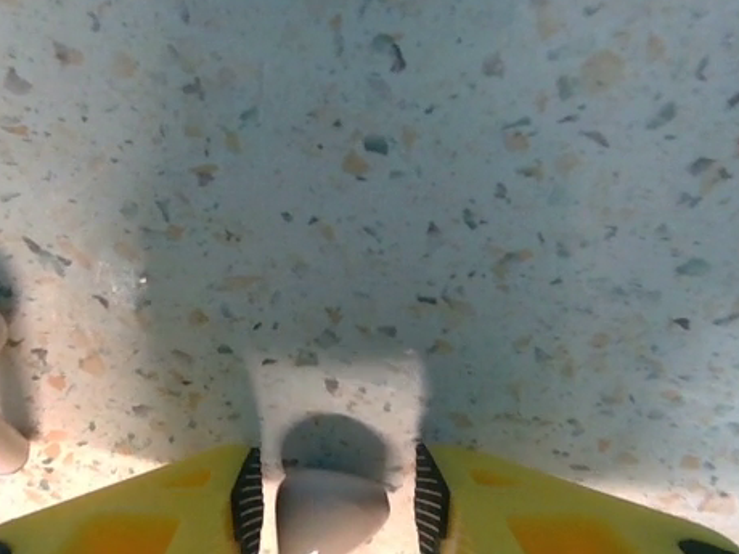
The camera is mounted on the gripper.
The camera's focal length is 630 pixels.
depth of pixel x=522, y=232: 7.8 cm.
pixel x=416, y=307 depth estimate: 8.3 cm.
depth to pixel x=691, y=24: 6.7 cm.
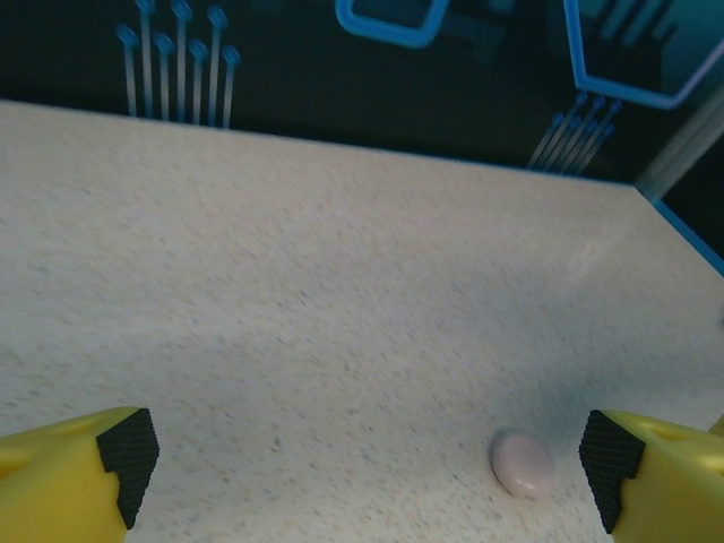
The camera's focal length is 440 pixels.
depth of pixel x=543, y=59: 61.8 cm.
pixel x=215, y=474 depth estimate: 28.5 cm.
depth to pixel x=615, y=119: 72.6 cm.
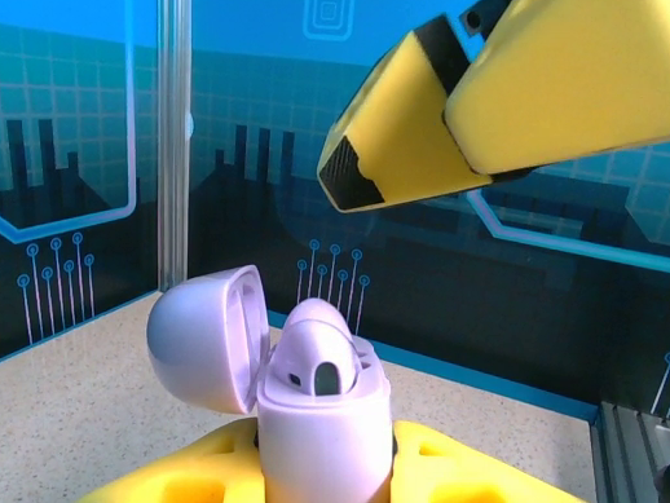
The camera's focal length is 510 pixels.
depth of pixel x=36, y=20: 61.5 cm.
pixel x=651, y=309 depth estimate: 64.8 cm.
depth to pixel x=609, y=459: 57.6 cm.
